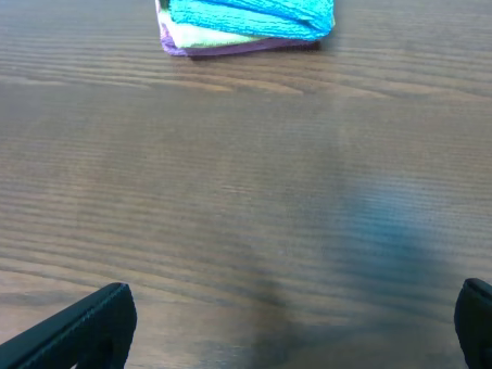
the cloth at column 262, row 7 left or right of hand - Left.
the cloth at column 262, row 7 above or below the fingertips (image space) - Above.
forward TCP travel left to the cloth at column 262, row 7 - 23.6 centimeters.
